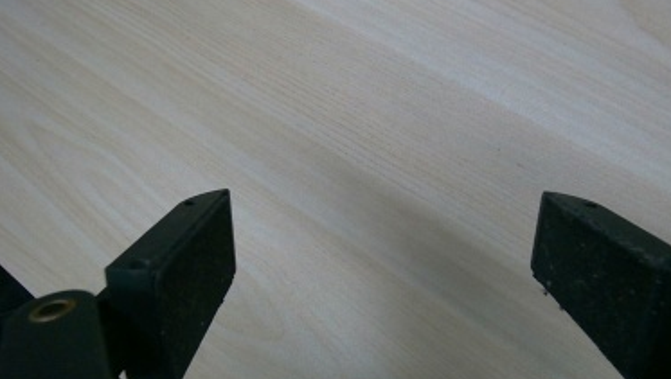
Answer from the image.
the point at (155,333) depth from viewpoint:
3 inches
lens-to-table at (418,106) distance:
7 inches
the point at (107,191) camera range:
8 inches
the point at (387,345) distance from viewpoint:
6 inches
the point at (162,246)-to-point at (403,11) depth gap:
4 inches
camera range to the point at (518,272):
6 inches
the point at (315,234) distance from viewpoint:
7 inches
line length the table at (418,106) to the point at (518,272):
3 inches
